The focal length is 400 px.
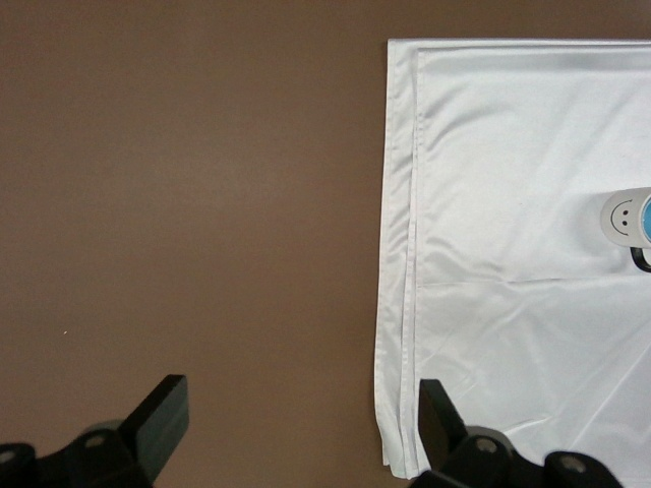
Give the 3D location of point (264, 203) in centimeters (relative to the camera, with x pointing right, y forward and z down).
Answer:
(-10.0, 61.7, -7.0)

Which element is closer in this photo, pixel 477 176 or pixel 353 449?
pixel 477 176

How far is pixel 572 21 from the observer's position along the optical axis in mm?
580

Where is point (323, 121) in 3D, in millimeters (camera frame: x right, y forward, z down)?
(-7, 604, -195)

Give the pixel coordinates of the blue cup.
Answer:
(645,217)

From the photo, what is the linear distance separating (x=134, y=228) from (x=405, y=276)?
436mm

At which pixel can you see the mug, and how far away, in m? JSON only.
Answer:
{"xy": [617, 217], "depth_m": 0.565}

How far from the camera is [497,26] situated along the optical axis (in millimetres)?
584

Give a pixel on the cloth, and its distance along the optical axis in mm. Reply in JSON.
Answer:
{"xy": [510, 204], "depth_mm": 606}

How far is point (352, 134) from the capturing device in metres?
0.605

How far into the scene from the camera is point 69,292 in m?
0.636

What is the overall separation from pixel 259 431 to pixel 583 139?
0.689 metres

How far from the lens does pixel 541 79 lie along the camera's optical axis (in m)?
0.587

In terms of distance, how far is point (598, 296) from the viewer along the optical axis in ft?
2.018

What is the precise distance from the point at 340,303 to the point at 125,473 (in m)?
0.547

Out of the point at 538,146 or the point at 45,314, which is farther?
the point at 45,314

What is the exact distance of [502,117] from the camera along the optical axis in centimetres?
59.4

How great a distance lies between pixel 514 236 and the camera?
0.610 m

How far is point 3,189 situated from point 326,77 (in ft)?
1.778
